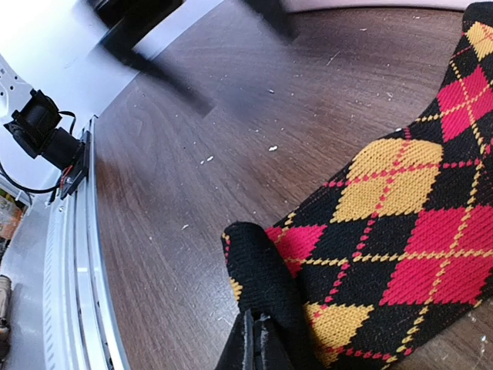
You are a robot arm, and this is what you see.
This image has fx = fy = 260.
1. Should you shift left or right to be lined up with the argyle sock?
right
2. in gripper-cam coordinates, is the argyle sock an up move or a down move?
up
